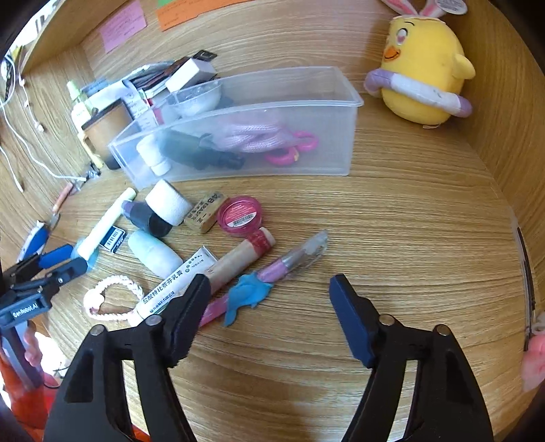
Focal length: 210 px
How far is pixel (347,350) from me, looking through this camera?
Close to 9.7 centimetres.
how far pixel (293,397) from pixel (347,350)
I get 4.0 centimetres.
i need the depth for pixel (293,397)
8.5 centimetres.
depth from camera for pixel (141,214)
Estimated at 16.3 centimetres.
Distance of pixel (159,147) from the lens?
Around 17.9 centimetres.
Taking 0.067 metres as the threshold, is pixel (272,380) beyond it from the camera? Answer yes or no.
Yes.
